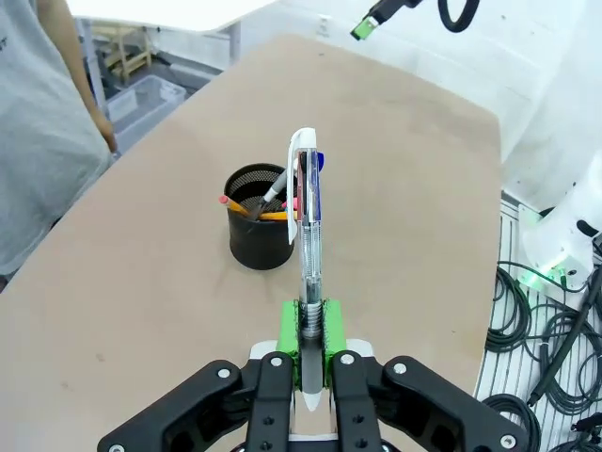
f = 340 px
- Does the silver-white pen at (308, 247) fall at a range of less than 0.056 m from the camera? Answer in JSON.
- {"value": false}
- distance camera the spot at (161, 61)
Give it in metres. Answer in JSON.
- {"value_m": 2.177}
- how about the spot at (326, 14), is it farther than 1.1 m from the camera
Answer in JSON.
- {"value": true}
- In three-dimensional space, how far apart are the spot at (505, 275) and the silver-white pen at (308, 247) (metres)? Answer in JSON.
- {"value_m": 0.625}
